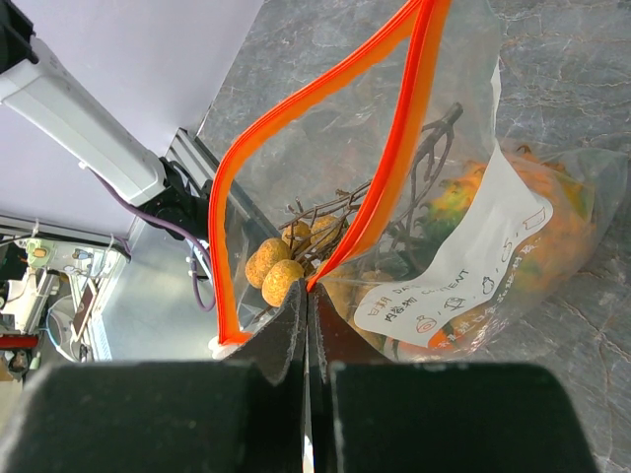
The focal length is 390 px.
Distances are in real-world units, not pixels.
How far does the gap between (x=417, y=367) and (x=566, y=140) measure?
35.0 centimetres

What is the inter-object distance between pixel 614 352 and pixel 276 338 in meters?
0.283

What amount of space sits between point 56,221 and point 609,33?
907mm

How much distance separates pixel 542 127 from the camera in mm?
324

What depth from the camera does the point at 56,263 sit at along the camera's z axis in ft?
2.715

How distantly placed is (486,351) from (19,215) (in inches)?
32.93

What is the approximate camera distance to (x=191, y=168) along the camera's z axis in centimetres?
73.6

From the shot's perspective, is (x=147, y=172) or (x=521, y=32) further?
(x=147, y=172)

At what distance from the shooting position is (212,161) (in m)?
0.698

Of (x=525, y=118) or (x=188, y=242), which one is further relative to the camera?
(x=188, y=242)

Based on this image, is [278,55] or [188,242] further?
[188,242]

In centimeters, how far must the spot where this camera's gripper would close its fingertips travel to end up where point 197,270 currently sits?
53.9

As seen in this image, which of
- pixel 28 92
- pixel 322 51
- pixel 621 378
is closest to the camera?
pixel 621 378

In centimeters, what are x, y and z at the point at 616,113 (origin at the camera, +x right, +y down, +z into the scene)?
(23.1, -9.4, 29.0)

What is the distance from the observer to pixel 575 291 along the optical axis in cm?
28.6

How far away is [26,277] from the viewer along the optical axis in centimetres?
124.3

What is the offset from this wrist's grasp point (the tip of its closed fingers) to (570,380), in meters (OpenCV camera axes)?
(0.189, 0.084, 0.128)

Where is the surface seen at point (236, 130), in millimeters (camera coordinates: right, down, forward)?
(-132, -183, 656)

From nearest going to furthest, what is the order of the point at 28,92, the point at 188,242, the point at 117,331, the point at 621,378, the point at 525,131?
the point at 621,378 → the point at 525,131 → the point at 28,92 → the point at 188,242 → the point at 117,331

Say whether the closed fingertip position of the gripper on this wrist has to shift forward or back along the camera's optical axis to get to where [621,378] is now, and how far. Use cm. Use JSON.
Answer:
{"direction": "forward", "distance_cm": 11.0}

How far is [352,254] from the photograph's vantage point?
0.448ft

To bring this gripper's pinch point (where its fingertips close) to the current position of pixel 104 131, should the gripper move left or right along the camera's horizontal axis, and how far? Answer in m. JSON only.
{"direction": "left", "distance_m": 0.227}

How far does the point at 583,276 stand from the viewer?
284 mm

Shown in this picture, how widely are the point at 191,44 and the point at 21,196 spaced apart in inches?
17.00

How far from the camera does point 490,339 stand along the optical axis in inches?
12.36

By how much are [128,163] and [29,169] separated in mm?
394

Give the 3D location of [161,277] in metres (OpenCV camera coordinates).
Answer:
(-0.292, 0.076, 0.737)
